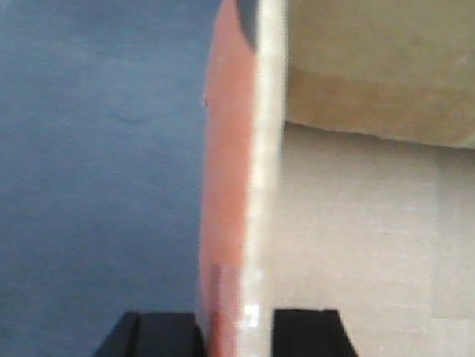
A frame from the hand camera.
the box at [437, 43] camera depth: 0.161 m.
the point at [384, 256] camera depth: 0.248 m.
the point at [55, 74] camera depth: 0.699 m.
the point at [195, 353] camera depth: 0.095 m.
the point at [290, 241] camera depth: 0.239 m.
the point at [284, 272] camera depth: 0.239 m.
